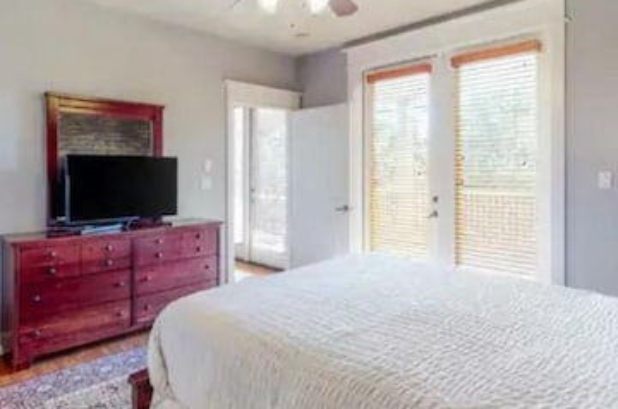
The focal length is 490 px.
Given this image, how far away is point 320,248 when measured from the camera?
16.6 feet

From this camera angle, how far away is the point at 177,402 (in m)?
1.89

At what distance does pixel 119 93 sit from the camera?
12.5 ft

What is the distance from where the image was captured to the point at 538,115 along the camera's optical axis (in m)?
3.55

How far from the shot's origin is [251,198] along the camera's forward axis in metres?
6.38

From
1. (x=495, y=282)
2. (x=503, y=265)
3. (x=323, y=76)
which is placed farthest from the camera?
(x=323, y=76)

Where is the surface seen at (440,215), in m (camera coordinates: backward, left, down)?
(-4.13, -1.09, 0.08)

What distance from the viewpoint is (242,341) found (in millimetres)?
1659

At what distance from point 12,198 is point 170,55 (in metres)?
1.75

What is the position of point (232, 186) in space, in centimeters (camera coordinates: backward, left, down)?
(-474, 76, -19)

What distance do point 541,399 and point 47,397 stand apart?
8.27ft

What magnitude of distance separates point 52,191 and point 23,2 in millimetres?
1353

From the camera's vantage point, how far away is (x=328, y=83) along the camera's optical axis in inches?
198

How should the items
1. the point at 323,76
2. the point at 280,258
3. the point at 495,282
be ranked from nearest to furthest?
the point at 495,282, the point at 323,76, the point at 280,258

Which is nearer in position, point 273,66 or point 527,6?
point 527,6

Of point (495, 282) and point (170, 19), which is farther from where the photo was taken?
point (170, 19)

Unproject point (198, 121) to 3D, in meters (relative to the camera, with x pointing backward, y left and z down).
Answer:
(-4.40, 1.03, -0.78)

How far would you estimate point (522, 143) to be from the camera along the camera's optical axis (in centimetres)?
366

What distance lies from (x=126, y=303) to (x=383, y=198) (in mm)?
2418

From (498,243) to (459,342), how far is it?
2.44 metres

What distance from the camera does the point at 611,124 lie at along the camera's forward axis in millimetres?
3215

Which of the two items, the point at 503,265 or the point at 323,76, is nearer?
the point at 503,265

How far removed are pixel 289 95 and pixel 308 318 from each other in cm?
376
